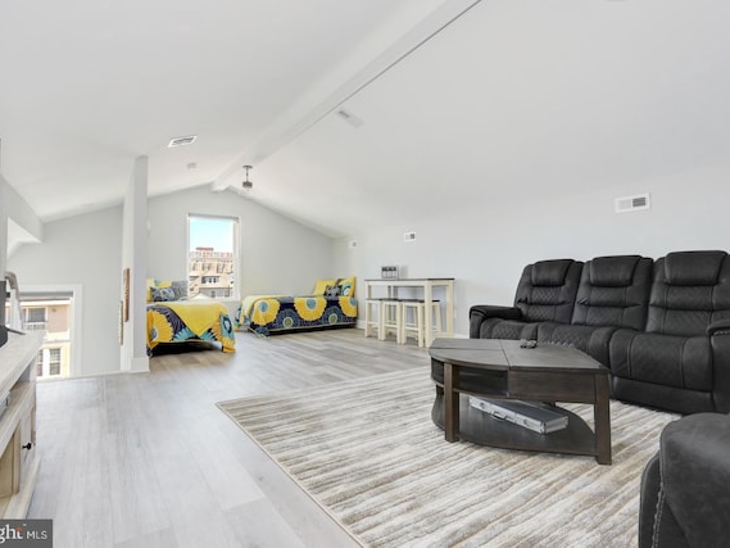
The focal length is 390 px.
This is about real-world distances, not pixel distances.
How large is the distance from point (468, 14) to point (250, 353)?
13.0ft

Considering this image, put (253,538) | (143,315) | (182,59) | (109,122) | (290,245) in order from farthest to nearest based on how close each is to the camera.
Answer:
(290,245) → (143,315) → (109,122) → (182,59) → (253,538)

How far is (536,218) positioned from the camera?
14.3 feet

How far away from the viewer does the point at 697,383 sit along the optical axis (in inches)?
86.4

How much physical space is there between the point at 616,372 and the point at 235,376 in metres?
3.03

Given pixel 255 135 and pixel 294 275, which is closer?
pixel 255 135

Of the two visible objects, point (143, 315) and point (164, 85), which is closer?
point (164, 85)

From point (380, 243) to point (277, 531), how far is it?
5695 millimetres

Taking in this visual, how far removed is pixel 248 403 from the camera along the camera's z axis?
274 centimetres

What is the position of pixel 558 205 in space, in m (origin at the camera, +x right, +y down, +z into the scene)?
(2.09, -0.73, 4.17)

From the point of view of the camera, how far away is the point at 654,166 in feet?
10.7

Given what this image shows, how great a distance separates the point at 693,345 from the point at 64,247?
748 centimetres

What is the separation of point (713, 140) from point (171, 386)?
461 centimetres

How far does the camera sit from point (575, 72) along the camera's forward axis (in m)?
2.67

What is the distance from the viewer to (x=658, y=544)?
0.67 meters

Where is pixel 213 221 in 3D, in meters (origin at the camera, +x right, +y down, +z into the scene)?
(-2.82, -0.98, 7.39)

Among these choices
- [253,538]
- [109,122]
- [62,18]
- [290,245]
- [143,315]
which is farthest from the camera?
[290,245]

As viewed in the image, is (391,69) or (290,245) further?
(290,245)

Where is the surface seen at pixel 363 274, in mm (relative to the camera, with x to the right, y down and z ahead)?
(-16, 0, 7296)

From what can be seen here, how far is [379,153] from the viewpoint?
4.45m

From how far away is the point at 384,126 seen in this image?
393cm

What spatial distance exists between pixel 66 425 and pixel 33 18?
83.0 inches

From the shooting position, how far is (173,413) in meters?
2.57
